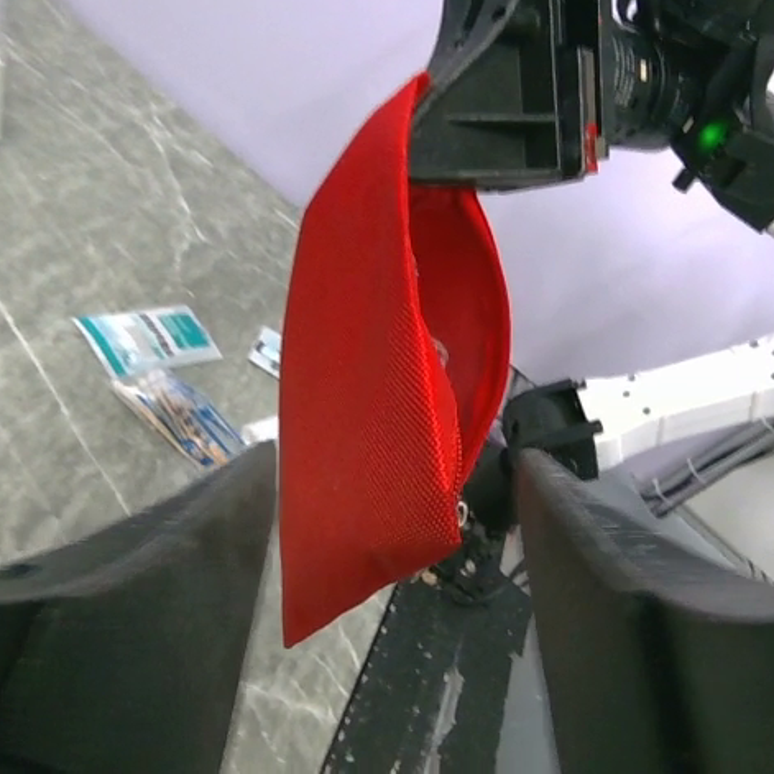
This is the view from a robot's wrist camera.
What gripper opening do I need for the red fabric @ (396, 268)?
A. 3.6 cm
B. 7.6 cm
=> B
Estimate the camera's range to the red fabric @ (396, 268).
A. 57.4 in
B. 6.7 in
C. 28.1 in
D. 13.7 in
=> B
